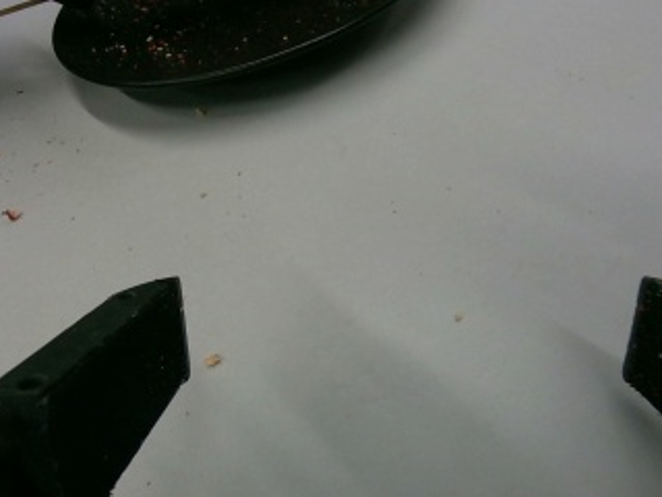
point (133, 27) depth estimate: 10 inches
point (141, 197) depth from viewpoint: 7 inches
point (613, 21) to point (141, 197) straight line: 8 inches
